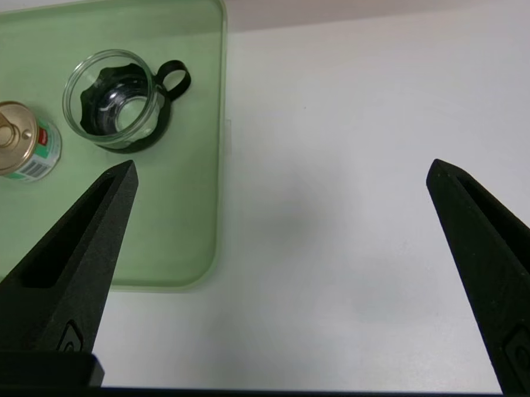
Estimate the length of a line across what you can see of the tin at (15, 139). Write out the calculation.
Real span ≈ 6.3 cm
Endpoints: (9, 177), (22, 104)
Span in the image = √((22 - 9)² + (177 - 104)²) = 74 px
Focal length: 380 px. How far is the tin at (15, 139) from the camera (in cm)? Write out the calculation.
Depth = focal length · real span / span in the image = 380 · 6.3 / 74 = 32.4 cm
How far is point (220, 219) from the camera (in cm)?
30.3
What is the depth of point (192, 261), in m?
0.300
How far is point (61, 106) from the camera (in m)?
0.356
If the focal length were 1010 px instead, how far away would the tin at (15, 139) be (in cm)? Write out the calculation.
Depth = focal length · real span / span in the image = 1010 · 6.3 / 74 = 86.0 cm
